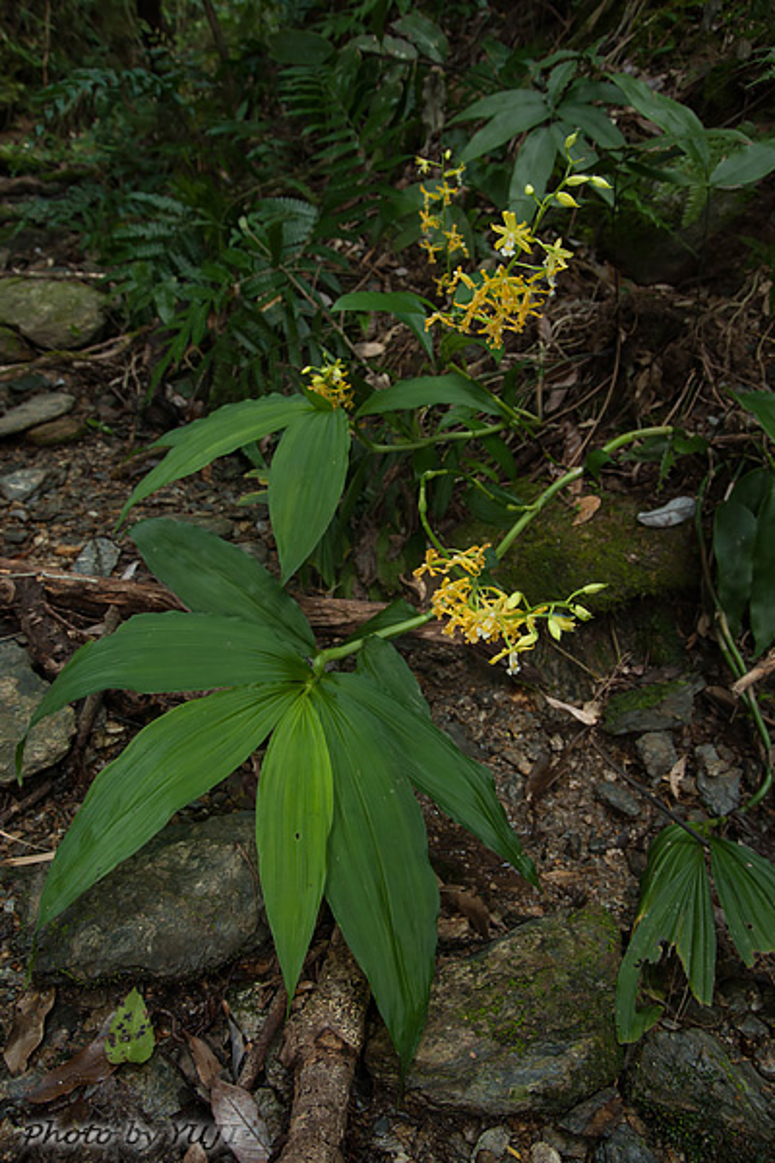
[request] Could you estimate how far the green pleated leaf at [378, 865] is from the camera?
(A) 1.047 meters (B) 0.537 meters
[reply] B
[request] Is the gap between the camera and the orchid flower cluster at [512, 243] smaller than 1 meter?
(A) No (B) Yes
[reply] B
